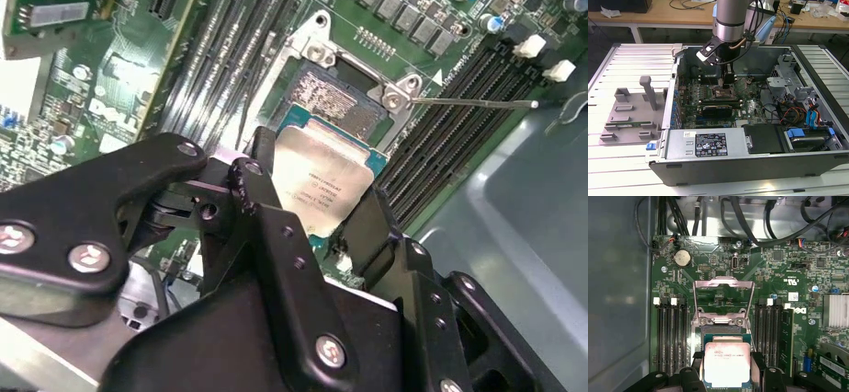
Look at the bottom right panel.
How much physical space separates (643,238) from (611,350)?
0.376 ft

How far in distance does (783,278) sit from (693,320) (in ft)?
0.425

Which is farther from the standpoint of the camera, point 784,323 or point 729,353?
point 784,323

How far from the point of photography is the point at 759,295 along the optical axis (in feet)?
0.698

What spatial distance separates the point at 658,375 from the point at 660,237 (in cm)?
16.9

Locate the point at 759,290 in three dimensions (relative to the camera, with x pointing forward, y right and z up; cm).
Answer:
(21.3, 5.4, 0.8)

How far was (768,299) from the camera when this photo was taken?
0.195m

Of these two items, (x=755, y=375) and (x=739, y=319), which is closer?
(x=755, y=375)

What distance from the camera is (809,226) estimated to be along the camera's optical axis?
0.198m

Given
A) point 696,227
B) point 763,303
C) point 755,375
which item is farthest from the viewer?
point 696,227

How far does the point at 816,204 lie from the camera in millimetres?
228

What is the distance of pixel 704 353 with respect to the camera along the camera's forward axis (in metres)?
0.145

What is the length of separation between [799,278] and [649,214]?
0.210 meters

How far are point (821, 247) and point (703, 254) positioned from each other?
15.9cm

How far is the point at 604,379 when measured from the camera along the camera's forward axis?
0.413ft

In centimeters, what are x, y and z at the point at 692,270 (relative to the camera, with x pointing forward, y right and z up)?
(21.0, -3.3, 3.3)

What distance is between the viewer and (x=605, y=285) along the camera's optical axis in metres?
0.124

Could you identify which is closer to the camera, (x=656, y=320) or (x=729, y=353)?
(x=729, y=353)

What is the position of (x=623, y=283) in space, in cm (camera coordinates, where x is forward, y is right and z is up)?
(14.8, -8.8, 1.2)

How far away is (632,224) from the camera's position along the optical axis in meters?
0.161

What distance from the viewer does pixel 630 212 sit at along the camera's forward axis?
0.157m

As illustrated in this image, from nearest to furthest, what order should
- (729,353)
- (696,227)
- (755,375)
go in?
(755,375) → (729,353) → (696,227)

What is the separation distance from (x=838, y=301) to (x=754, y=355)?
5.83 inches
